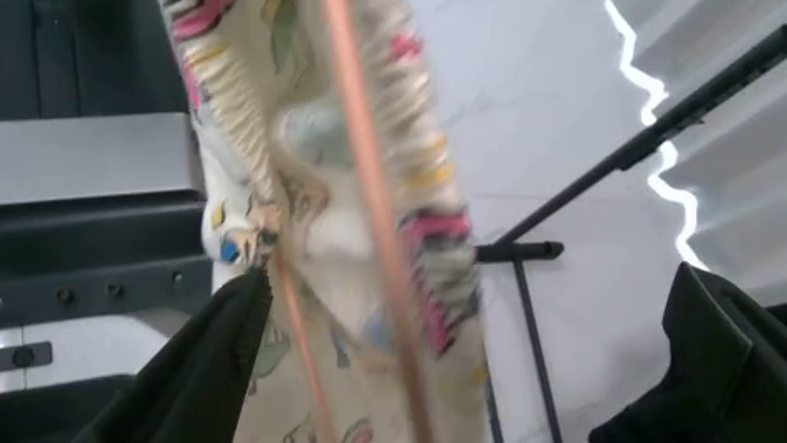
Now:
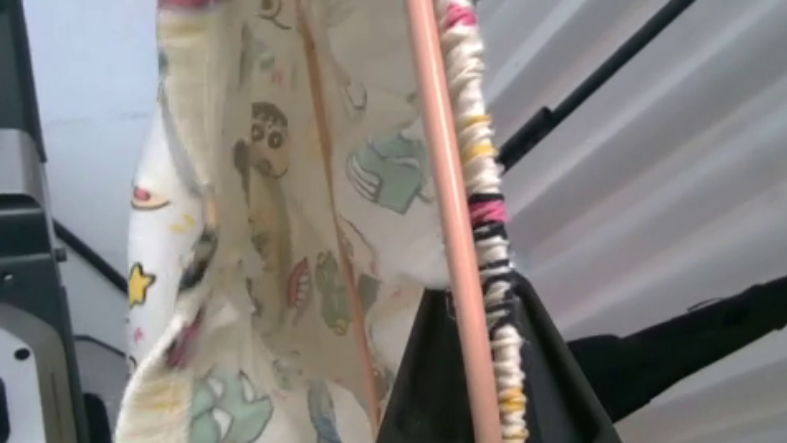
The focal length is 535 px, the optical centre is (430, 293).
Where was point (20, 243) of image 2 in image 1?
[189, 241]
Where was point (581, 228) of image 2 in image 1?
out of view
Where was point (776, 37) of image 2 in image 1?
out of view
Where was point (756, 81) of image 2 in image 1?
out of view
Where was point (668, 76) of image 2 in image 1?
out of view
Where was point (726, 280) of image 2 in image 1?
out of view
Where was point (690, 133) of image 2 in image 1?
out of view
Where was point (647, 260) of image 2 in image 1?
out of view
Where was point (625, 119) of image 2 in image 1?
out of view
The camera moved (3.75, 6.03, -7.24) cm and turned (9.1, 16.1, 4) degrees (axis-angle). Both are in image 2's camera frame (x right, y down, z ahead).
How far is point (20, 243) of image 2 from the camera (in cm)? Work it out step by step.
In image 1: (189, 241)
Lens distortion: too large to triangulate
Depth by eye ≈ 33.4 cm
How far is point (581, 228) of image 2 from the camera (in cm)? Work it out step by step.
In image 1: out of view, so can't triangulate
Depth by eye ≈ 156.8 cm
